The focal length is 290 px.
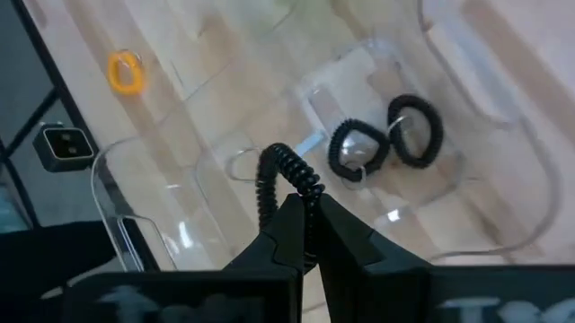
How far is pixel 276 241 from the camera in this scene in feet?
0.224

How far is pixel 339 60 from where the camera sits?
0.252 m

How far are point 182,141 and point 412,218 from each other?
0.788ft

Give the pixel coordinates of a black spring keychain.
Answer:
(280, 178)

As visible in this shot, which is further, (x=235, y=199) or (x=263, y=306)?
(x=235, y=199)

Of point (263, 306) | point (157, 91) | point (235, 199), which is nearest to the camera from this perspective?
point (263, 306)

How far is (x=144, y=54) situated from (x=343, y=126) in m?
0.246

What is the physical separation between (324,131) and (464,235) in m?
0.138

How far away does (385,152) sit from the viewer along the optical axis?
233 millimetres

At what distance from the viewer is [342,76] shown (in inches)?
9.92

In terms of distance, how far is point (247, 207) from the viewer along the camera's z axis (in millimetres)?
293

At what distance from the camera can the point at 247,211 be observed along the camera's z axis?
11.56 inches

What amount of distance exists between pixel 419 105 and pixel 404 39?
57 mm

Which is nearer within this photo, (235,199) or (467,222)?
(467,222)

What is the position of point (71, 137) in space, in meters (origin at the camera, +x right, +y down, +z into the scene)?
(-0.255, -0.026, 0.343)

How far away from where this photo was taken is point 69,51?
0.378 meters

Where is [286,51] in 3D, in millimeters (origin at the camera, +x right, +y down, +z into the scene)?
(0, -100, 270)

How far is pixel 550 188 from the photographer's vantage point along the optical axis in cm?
20.4
